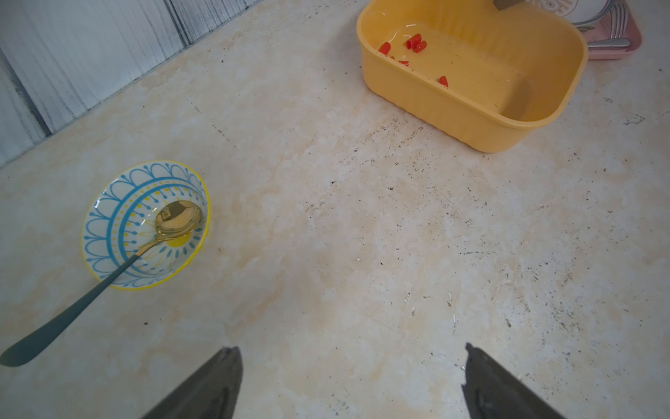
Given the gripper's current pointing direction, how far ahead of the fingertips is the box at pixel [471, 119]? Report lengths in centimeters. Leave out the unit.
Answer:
22.2
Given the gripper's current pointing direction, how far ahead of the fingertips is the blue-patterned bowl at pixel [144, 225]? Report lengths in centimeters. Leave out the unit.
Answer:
16.6
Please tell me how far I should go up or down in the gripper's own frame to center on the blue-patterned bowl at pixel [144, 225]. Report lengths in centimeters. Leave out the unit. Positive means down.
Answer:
3.4
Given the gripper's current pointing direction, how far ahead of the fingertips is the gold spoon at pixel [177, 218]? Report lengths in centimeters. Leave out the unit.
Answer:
16.2
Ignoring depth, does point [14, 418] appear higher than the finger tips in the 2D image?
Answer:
no
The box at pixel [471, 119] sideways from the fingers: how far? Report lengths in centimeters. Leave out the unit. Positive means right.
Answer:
14.7
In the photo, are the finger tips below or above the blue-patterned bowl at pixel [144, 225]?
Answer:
below
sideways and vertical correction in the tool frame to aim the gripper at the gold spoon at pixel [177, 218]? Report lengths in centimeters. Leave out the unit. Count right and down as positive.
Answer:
[-17.7, 2.4]
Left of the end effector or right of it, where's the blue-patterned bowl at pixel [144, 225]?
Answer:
left
